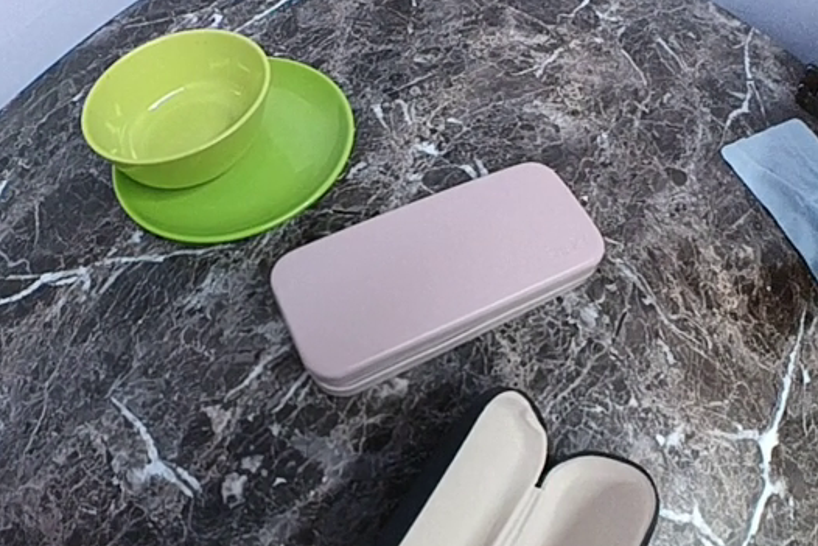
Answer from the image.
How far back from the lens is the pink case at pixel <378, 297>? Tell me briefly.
Maybe 24.1 centimeters.

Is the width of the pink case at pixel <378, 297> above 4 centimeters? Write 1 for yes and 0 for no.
1

